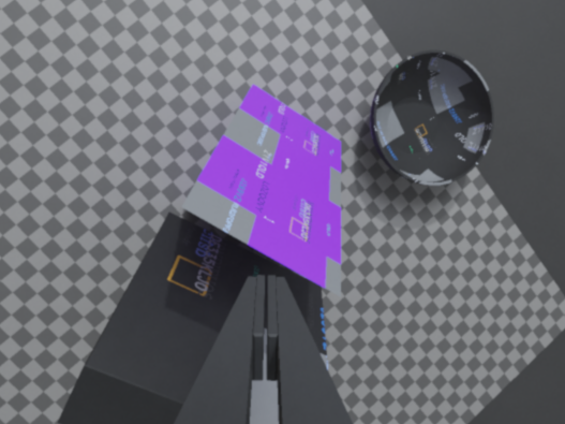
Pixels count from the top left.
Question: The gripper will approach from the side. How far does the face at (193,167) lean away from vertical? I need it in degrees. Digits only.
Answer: 90

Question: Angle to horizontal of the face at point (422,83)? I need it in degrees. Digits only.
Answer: 35

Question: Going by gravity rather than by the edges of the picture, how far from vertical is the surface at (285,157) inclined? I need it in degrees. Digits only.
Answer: 37

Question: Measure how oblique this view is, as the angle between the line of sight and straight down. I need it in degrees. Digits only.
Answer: 13

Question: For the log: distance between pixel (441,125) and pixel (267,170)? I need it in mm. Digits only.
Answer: 152

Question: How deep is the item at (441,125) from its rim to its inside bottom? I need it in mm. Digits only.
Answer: 25

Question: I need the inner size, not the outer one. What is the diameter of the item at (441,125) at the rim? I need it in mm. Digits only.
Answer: 78

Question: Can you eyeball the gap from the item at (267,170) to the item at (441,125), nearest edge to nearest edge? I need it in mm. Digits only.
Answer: 20

